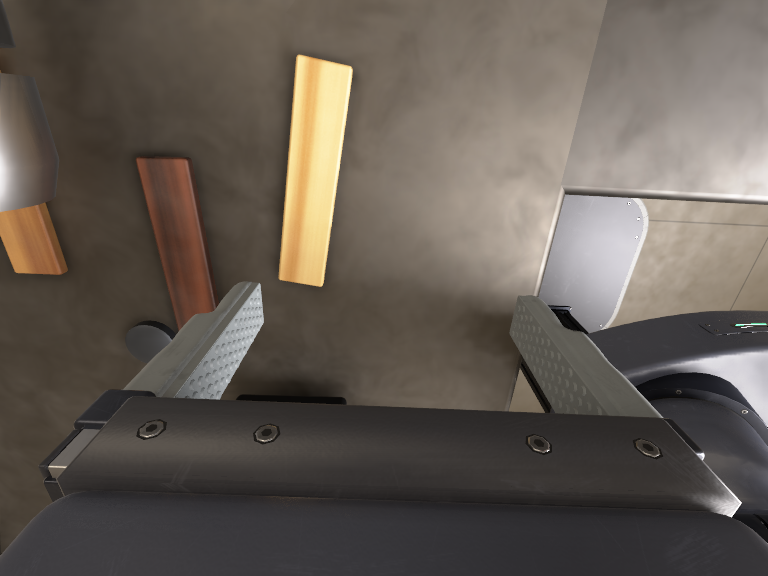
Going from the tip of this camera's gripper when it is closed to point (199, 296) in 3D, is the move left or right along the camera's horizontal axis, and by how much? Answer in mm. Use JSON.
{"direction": "left", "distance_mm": 211}

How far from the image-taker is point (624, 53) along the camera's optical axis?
0.336m

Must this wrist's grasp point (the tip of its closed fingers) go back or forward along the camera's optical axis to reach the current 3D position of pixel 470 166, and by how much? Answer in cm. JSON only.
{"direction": "forward", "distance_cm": 21.2}

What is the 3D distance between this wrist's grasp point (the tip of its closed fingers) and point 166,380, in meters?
0.091

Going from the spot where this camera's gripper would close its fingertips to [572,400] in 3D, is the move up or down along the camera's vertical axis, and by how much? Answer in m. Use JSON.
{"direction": "down", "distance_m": 0.025}

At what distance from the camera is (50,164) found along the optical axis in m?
0.291

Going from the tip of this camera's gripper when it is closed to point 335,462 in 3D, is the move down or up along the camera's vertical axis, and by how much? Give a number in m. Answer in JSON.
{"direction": "down", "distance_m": 0.021}

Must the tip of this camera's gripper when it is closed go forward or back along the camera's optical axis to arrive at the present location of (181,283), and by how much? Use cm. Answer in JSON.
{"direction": "forward", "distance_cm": 24.7}

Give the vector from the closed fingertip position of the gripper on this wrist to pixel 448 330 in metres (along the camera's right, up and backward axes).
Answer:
(0.078, -0.044, -0.296)

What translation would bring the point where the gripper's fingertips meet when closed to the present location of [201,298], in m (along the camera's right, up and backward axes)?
(-0.210, -0.003, -0.255)

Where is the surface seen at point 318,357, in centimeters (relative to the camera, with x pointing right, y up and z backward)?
(-8.4, -8.9, -47.3)

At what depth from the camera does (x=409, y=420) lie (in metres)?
0.072

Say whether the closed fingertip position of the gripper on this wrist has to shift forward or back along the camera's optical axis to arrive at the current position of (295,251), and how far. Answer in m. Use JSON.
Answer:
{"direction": "forward", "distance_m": 0.234}

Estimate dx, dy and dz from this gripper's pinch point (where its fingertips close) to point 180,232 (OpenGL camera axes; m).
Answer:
(-0.215, 0.067, -0.222)

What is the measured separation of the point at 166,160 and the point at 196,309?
0.536ft

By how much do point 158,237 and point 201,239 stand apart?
1.73 inches

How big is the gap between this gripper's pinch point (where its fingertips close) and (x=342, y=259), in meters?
0.260

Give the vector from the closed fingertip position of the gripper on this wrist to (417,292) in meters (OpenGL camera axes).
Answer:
(0.037, 0.004, -0.272)

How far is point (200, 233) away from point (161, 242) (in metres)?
0.044

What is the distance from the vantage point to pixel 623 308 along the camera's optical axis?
1351 mm
